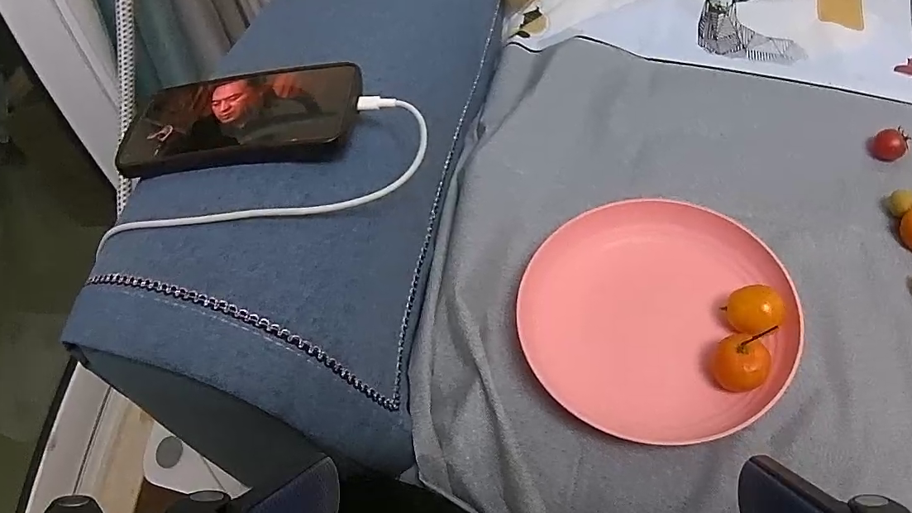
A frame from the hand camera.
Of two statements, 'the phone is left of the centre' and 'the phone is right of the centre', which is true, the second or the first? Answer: the first
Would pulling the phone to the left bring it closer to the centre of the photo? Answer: no
